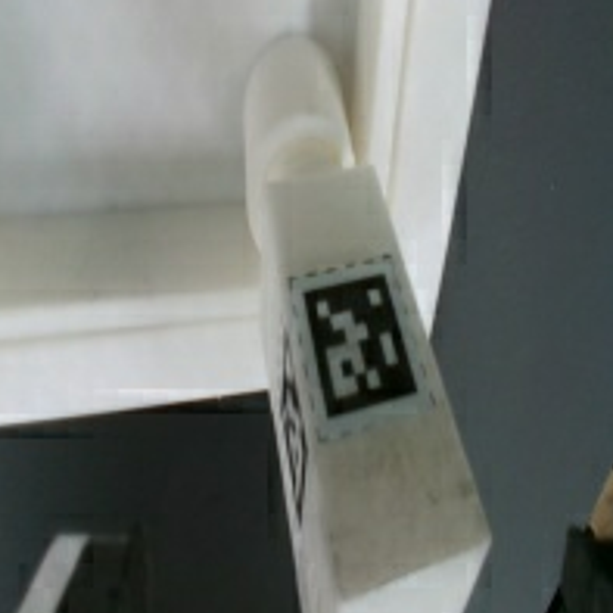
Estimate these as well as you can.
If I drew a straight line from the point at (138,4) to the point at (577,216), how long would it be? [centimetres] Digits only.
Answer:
17.2
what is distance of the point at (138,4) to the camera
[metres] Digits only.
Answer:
0.144
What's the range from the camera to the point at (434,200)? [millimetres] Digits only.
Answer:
150
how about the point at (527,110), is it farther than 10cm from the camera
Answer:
Yes.
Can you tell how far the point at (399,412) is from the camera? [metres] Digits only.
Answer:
0.100
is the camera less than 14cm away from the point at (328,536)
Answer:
Yes.
